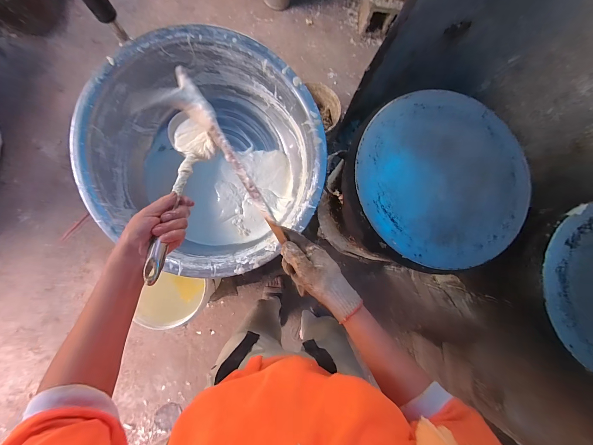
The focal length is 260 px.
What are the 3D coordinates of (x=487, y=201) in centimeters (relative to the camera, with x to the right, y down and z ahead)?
(40.3, -4.4, 53.7)

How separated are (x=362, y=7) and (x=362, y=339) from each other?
166.4 cm

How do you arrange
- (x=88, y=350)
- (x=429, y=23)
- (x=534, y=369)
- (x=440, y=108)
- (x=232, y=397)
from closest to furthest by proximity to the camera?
(x=232, y=397) < (x=88, y=350) < (x=440, y=108) < (x=534, y=369) < (x=429, y=23)

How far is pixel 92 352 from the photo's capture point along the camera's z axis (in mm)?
318

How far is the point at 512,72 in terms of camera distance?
884mm

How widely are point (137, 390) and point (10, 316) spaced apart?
24.65 inches

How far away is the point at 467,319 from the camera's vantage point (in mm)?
831

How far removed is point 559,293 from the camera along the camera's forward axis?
1.692ft

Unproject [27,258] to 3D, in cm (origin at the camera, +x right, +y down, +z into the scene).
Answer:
(-123.7, 16.5, 117.8)

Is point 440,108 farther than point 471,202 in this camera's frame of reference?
Yes

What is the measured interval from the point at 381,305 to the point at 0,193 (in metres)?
1.98

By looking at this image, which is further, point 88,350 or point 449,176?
point 449,176

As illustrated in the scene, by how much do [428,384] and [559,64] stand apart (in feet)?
3.43

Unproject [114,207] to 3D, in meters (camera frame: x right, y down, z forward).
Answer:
(-0.439, -0.036, 0.617)

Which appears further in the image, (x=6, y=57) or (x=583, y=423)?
(x=6, y=57)

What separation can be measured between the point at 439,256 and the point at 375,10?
4.596 feet

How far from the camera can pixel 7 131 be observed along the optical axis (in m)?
1.30

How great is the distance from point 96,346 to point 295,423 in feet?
0.86

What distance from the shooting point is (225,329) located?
1259 mm

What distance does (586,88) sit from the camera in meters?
0.79

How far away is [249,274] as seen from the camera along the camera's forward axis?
109.3 centimetres

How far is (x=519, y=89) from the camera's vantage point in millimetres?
911

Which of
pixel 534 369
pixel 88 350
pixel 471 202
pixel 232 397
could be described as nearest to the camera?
pixel 232 397
